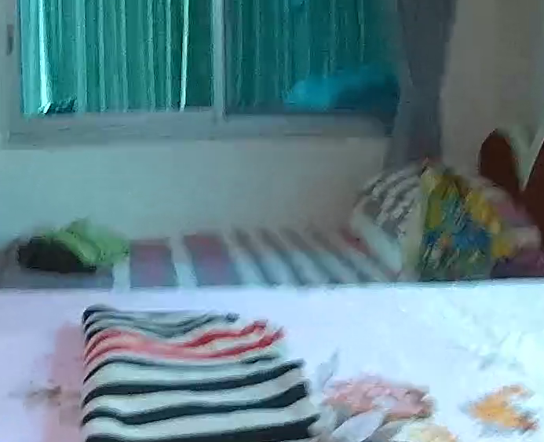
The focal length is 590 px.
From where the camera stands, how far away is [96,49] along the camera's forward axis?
2.120 metres

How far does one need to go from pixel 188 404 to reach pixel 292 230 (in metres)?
1.909

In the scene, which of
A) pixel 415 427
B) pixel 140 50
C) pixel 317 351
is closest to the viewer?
pixel 415 427

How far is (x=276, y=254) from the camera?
2.001m

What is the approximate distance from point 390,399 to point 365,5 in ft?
7.089

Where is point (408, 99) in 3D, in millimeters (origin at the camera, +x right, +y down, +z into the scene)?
(554, -498, 2300)

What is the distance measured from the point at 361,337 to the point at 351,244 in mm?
1551

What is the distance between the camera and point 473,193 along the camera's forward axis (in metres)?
1.836

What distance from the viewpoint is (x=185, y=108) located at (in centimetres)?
224.0

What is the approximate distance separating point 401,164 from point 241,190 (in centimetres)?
66.4

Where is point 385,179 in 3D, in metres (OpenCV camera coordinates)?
(0.425, -0.160, 2.167)

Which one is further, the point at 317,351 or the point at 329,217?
the point at 329,217

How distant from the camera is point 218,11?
7.147ft

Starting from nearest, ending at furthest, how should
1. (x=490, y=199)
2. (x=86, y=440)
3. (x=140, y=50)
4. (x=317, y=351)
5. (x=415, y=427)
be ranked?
(x=86, y=440) < (x=415, y=427) < (x=317, y=351) < (x=490, y=199) < (x=140, y=50)

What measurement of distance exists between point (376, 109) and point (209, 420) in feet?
7.170

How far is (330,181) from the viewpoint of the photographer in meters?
2.359

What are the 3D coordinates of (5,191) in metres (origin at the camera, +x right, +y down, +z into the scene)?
(-0.981, -0.132, 2.030)

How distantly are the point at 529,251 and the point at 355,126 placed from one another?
90.3 cm

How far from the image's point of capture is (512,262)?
1742 millimetres

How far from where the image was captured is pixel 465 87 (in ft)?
7.771

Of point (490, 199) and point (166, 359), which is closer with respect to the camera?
point (166, 359)

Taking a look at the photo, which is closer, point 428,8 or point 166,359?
point 166,359

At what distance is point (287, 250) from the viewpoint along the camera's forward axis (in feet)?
6.665
